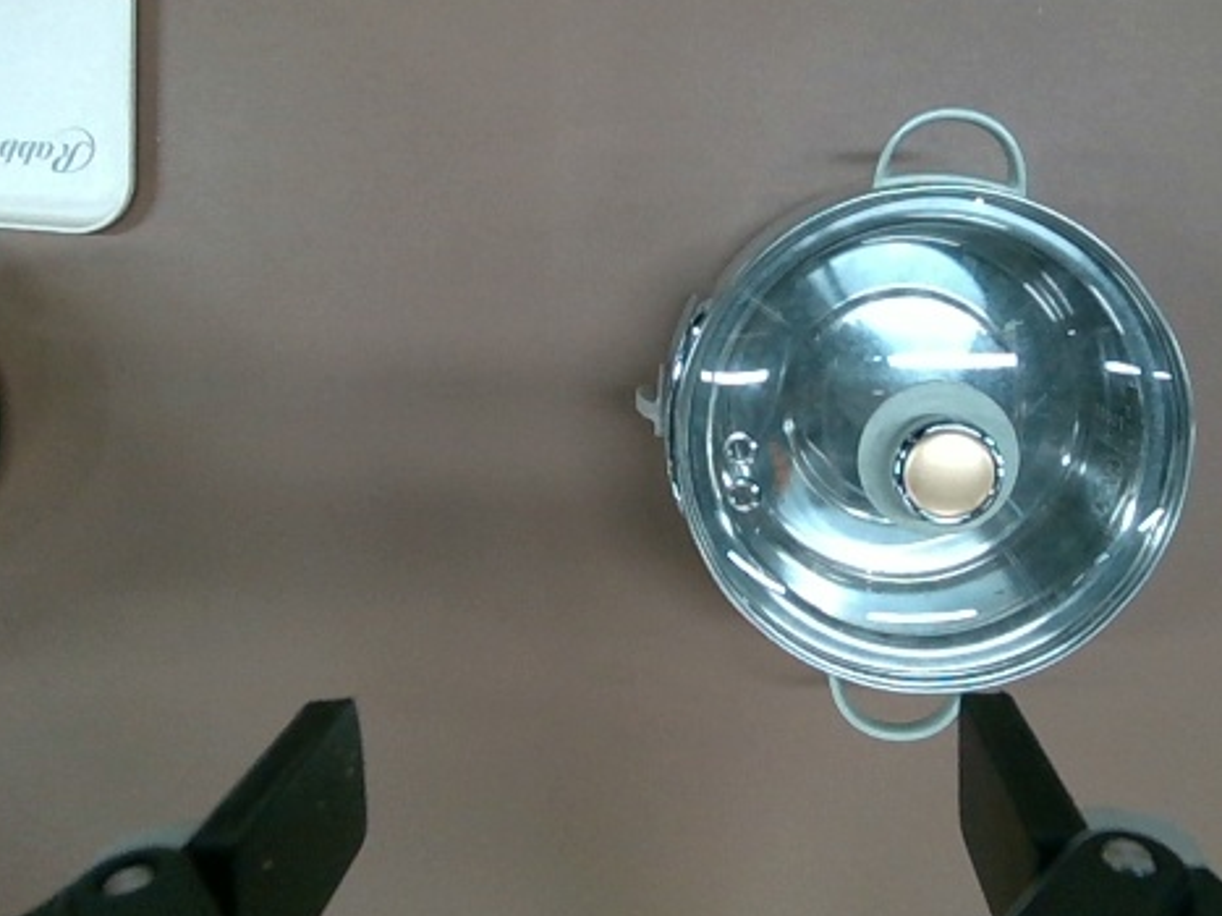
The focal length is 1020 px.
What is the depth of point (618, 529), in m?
0.615
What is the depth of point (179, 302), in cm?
61.2
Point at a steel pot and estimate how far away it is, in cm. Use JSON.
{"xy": [922, 406], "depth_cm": 43.5}
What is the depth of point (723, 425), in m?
0.490
